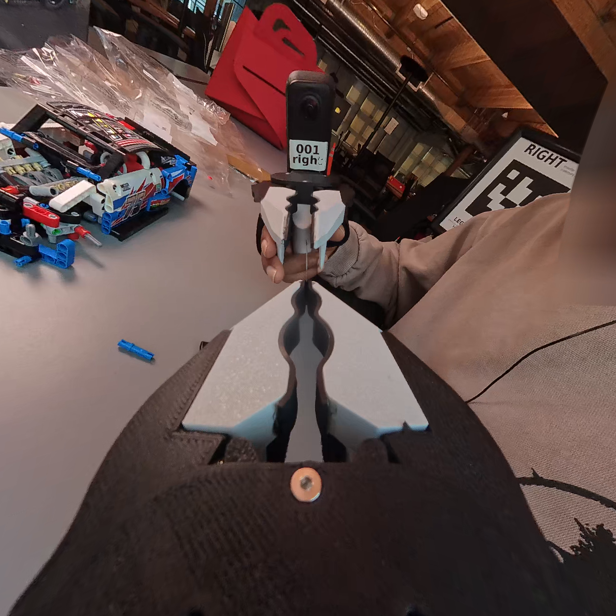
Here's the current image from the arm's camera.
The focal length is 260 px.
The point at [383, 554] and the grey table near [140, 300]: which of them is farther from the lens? grey table near [140, 300]
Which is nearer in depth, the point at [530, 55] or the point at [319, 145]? point at [319, 145]
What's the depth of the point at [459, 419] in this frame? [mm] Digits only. 66
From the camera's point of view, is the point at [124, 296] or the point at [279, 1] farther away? point at [279, 1]
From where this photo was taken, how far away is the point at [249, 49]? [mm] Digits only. 750
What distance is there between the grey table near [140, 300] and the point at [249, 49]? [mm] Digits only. 910
